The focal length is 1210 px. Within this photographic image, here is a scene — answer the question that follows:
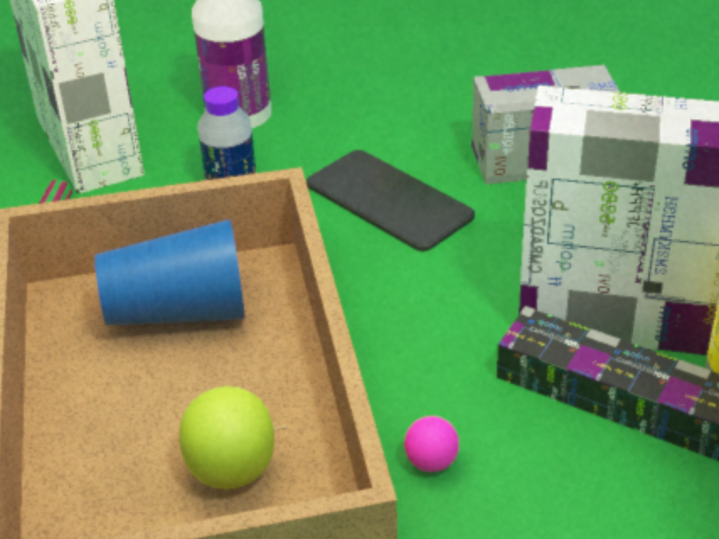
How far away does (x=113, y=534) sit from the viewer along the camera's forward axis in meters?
0.849

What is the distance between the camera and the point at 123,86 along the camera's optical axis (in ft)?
3.685

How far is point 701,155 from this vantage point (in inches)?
33.44

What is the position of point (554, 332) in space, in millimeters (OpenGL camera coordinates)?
(152, -49, -938)

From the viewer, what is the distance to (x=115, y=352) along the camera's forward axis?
991 mm

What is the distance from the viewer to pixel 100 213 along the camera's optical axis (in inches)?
40.66

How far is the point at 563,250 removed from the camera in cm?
92.9

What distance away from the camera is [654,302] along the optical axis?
942 mm

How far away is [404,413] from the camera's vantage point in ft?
3.053

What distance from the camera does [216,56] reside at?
1.193 meters

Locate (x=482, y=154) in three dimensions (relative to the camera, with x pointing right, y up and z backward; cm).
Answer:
(11.8, 11.1, -115.7)
